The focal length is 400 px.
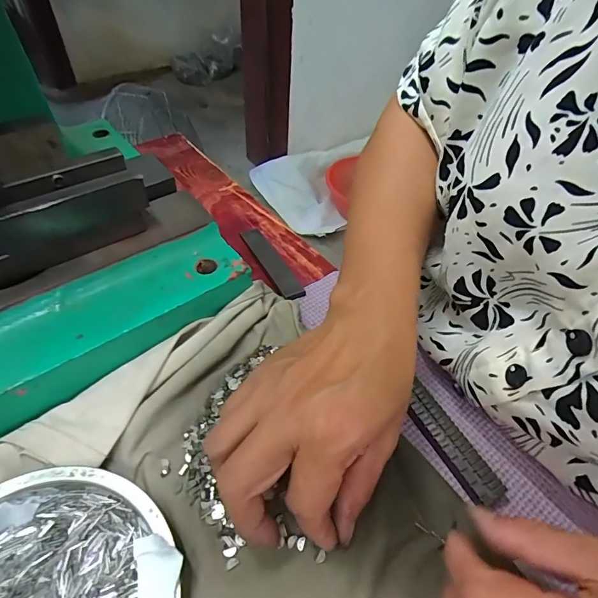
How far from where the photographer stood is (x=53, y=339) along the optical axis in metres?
0.230

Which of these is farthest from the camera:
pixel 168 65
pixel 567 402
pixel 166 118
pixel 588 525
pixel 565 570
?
pixel 168 65

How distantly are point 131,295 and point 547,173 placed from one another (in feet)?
0.773

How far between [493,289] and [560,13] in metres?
0.133

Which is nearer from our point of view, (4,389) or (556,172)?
(556,172)

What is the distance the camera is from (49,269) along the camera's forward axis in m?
0.247

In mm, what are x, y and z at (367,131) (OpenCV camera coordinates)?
(356, -872, 2101)

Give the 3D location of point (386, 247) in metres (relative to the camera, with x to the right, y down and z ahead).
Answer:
(0.054, -0.032, 0.247)

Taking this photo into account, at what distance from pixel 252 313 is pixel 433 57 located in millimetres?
209

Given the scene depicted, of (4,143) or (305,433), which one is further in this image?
(4,143)

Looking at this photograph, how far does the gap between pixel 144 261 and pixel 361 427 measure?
0.177 m

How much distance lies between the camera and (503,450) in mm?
257

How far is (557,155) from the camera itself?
180mm

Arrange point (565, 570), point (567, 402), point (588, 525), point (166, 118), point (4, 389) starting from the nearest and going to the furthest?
point (565, 570)
point (567, 402)
point (4, 389)
point (588, 525)
point (166, 118)

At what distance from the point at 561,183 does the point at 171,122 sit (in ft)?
3.690

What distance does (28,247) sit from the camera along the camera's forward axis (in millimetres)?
232

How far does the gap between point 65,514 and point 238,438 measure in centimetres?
10.7

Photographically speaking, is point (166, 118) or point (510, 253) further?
point (166, 118)

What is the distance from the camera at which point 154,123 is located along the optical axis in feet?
3.329

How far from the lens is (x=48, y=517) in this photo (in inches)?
8.22

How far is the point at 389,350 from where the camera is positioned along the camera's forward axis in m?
0.206

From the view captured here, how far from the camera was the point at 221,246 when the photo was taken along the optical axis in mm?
289

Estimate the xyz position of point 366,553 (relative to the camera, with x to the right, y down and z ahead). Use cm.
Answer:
(3.5, 13.1, 20.9)
